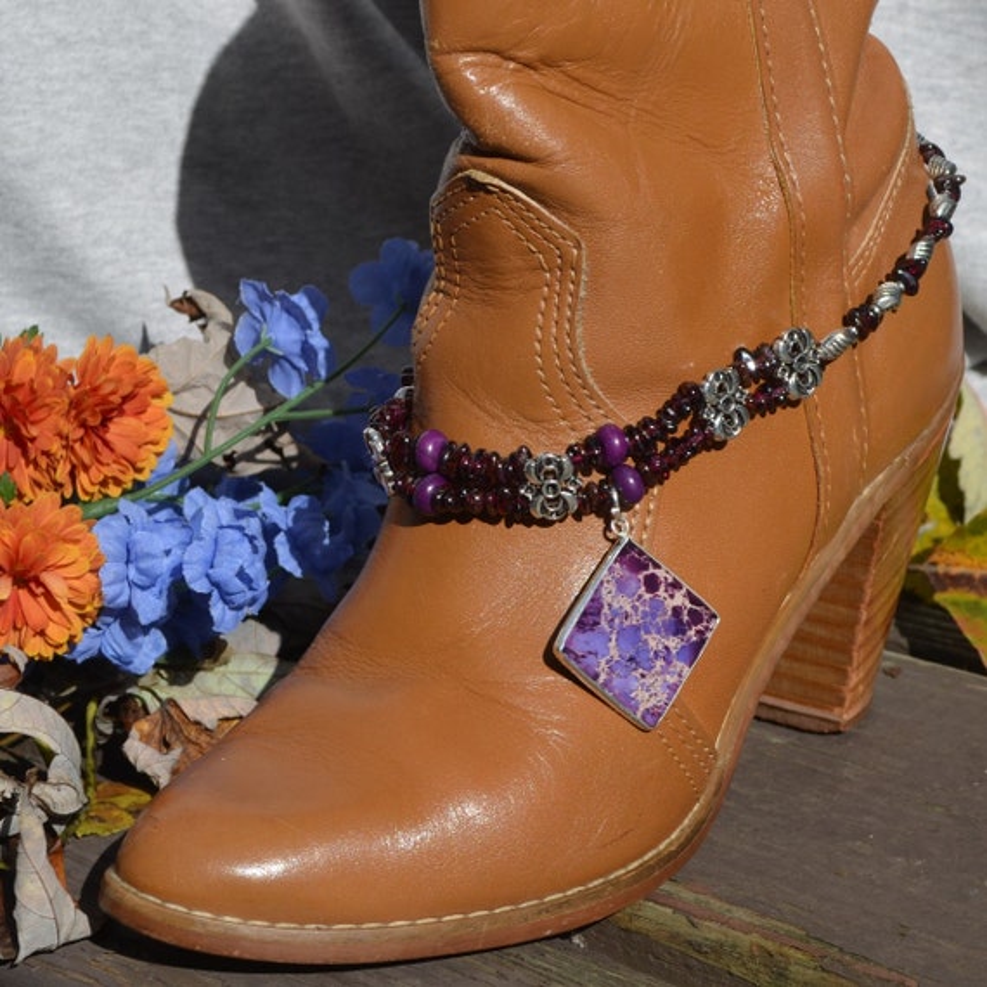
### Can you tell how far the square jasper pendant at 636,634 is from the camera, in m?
0.55

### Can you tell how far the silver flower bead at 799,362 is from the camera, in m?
0.57

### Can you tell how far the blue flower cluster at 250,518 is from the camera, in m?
0.65

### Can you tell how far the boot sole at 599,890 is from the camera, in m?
0.55

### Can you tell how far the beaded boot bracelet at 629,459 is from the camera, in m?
0.56

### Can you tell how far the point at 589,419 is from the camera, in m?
0.56

